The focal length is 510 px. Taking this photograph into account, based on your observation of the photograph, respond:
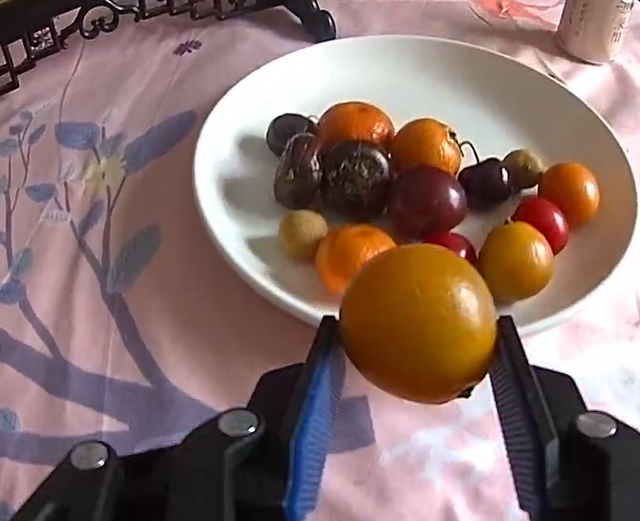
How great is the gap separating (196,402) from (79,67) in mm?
342

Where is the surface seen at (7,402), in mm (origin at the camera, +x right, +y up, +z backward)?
(-164, -76, -219)

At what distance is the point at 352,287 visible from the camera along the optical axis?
0.375 feet

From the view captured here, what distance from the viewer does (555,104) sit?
1.019 feet

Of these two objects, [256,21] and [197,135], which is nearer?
[197,135]

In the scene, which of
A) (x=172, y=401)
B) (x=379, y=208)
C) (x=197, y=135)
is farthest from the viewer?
(x=197, y=135)

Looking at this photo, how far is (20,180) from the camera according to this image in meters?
0.318

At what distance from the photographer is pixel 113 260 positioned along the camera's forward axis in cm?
27.1

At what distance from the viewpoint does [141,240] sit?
0.276 metres

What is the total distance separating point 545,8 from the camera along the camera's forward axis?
0.470 metres

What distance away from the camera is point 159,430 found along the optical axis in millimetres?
212

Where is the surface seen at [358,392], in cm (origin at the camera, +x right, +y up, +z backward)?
(1.6, -5.9, -22.0)

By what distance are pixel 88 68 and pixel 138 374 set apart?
1.008ft

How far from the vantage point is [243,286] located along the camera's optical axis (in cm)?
25.5

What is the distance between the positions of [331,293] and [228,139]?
123mm

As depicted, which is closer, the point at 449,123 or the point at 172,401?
the point at 172,401

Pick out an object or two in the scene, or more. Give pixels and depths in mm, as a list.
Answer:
- pink tablecloth (3,336): 243 mm
- white plate (497,89): 334 mm

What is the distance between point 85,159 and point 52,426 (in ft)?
0.609
